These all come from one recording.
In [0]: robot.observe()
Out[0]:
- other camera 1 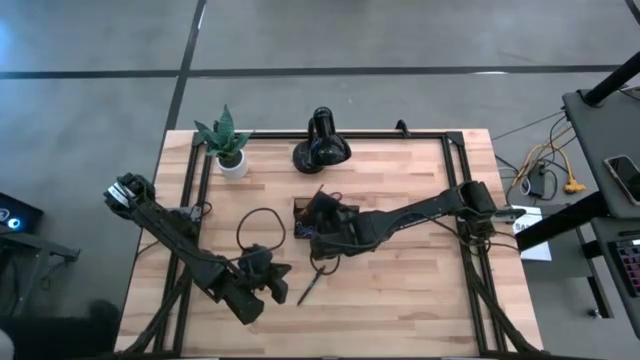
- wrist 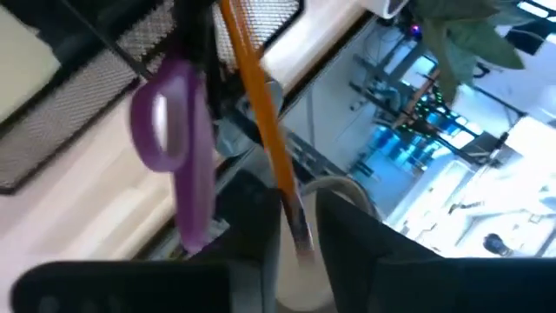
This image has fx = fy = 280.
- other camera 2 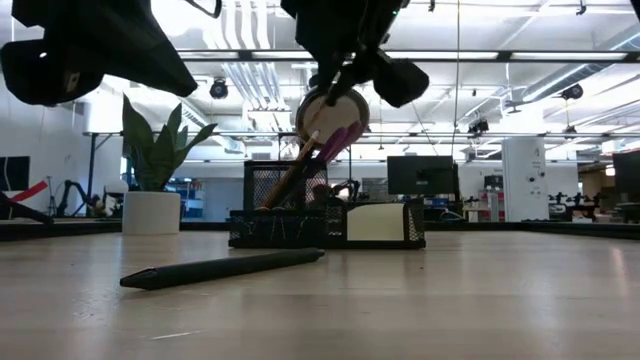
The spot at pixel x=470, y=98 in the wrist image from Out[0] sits 3.39 metres from the camera.
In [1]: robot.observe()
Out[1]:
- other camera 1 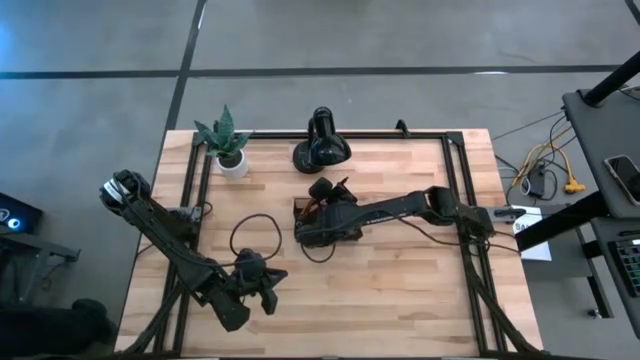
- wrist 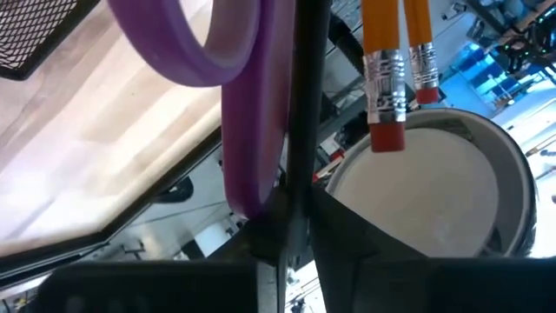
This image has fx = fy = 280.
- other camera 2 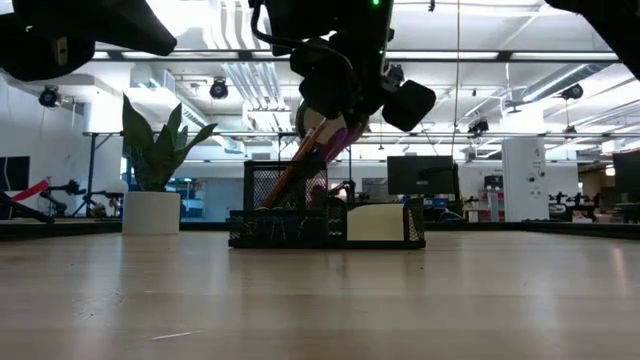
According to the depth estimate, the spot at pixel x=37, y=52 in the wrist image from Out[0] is 0.17 metres from the camera.
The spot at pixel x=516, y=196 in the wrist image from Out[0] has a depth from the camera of 3.42 metres.
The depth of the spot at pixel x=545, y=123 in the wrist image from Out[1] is 3.06 metres.
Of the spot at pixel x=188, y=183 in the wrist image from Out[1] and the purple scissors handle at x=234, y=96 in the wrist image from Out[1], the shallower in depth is the purple scissors handle at x=234, y=96 in the wrist image from Out[1].
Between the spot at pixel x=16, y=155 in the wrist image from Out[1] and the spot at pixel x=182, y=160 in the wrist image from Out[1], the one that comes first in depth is the spot at pixel x=16, y=155 in the wrist image from Out[1].
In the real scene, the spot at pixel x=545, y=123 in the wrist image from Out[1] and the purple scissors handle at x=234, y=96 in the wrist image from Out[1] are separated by 4.21 metres, point to point.
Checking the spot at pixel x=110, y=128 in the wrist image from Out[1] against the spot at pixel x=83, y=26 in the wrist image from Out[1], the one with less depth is the spot at pixel x=83, y=26 in the wrist image from Out[1].
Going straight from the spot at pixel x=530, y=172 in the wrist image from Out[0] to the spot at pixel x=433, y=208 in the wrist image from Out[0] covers 1.13 metres.
